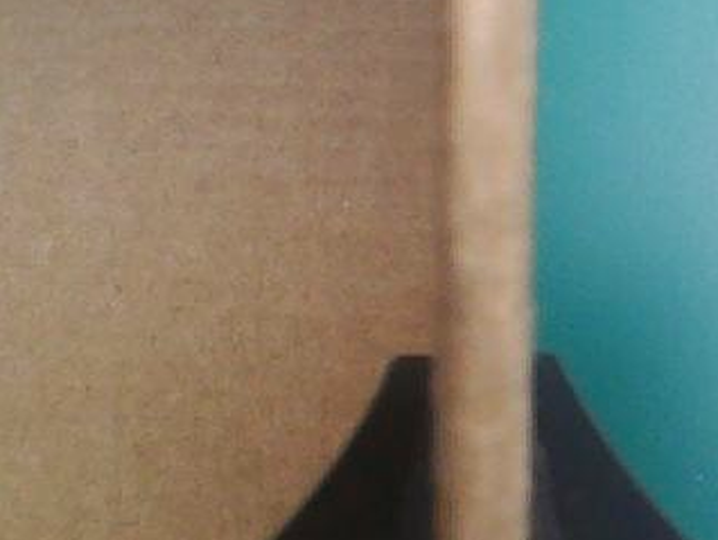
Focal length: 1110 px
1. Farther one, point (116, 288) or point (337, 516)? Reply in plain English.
Point (116, 288), it's more distant.
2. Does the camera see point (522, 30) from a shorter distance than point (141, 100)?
yes
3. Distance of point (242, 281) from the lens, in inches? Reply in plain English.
About 6.4 inches from the camera.
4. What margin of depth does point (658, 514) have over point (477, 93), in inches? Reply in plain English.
Around 1.0 inches deeper.
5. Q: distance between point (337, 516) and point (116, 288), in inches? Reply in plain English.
roughly 3.3 inches
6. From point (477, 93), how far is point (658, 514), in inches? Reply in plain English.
Approximately 1.7 inches.
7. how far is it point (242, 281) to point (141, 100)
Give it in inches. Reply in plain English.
Roughly 1.1 inches in a straight line.
